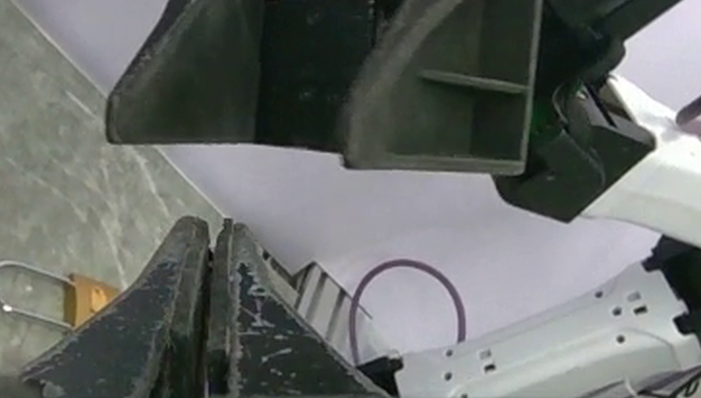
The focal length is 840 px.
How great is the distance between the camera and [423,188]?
34.43 inches

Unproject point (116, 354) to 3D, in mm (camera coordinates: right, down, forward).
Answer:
(-24, 16, 85)

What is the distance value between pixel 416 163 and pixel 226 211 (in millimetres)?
690

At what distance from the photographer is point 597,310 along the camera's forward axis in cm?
58.2

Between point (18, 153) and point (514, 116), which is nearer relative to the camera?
point (514, 116)

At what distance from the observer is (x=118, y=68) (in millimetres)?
852

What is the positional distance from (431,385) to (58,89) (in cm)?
43.2

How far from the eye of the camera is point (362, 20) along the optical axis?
0.263 m

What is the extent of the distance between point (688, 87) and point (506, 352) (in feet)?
1.173

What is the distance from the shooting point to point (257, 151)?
0.883 meters

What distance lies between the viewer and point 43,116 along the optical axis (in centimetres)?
72.2

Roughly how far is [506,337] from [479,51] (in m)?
0.399

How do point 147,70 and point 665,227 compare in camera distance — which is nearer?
point 147,70

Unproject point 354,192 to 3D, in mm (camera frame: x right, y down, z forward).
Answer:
(2, -8, 890)

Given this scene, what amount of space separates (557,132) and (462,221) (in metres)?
0.529

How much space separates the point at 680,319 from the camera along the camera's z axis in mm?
555

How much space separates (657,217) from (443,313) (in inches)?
20.27

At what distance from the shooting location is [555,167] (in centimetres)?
36.7

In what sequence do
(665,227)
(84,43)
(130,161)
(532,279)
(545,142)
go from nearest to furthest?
(545,142) < (665,227) < (130,161) < (84,43) < (532,279)

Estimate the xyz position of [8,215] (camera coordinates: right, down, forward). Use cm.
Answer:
(-26.6, 1.3, 62.4)

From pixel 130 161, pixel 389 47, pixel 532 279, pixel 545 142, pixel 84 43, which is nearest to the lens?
pixel 389 47

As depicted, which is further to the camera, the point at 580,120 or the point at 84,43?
the point at 84,43

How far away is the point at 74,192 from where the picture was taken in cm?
69.8
